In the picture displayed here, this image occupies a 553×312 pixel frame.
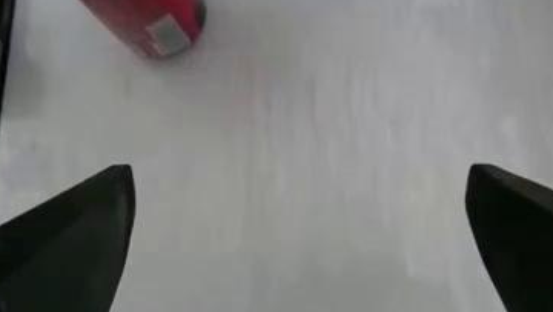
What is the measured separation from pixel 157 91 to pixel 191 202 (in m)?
0.083

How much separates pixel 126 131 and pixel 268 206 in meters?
0.113

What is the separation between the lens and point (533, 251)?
0.090 meters

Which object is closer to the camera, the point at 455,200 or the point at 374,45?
the point at 455,200

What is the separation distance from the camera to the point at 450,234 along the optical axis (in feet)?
0.966

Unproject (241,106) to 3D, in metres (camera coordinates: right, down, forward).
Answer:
(-0.023, -0.033, 0.334)

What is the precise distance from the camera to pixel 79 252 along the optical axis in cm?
8.0

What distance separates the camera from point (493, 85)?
31.0 cm

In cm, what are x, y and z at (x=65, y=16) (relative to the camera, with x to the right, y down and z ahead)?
(-16.5, -10.9, 37.7)

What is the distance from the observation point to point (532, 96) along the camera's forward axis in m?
0.305

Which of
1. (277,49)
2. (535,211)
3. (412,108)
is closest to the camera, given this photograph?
(535,211)

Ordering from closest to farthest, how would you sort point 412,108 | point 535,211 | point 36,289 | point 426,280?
1. point 36,289
2. point 535,211
3. point 426,280
4. point 412,108

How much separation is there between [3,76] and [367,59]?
0.893ft

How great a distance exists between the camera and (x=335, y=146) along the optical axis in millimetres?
317

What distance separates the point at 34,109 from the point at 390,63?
0.256 m

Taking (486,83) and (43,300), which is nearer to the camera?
(43,300)

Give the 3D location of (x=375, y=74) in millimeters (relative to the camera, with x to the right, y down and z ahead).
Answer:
(63, -53, 324)

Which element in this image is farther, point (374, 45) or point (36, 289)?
point (374, 45)

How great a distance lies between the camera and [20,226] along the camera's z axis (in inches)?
2.94

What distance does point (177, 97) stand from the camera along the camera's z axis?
34.4 centimetres

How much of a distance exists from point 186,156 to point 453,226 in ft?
0.557

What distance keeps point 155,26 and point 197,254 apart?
14.2cm

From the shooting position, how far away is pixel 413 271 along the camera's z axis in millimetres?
293
